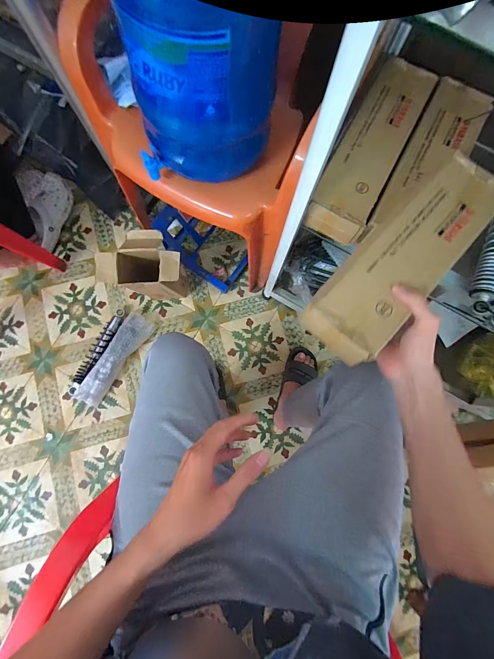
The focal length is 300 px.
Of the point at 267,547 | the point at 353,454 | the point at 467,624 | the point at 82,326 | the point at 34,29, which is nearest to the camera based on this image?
the point at 467,624

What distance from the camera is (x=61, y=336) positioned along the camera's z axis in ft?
3.248

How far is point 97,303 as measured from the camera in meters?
1.004

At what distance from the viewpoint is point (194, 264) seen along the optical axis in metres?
1.036

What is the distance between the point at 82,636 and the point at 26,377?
0.899 m

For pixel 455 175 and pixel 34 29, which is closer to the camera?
pixel 455 175

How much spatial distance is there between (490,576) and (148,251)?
2.567ft

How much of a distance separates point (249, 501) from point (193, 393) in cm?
18.5

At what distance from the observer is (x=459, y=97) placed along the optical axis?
542 millimetres

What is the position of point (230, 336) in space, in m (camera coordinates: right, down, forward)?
(-0.056, 0.023, 1.013)

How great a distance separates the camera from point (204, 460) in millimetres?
324

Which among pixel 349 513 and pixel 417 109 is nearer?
pixel 349 513

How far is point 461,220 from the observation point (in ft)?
1.389

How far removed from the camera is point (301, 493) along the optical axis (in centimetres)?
43.8

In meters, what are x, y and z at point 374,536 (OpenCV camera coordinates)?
(0.178, 0.289, 0.417)

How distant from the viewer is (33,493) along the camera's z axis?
897 millimetres

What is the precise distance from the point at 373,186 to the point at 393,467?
45.6 centimetres

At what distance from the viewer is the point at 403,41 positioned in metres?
0.522

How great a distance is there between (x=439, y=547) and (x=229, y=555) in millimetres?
255

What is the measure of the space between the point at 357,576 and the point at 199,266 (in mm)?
899

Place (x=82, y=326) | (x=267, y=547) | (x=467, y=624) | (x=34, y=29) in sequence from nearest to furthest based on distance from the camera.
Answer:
1. (x=467, y=624)
2. (x=267, y=547)
3. (x=34, y=29)
4. (x=82, y=326)

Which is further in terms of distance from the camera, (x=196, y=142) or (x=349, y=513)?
(x=196, y=142)

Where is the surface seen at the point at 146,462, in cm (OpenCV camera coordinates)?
(-15.4, 20.4, 45.6)
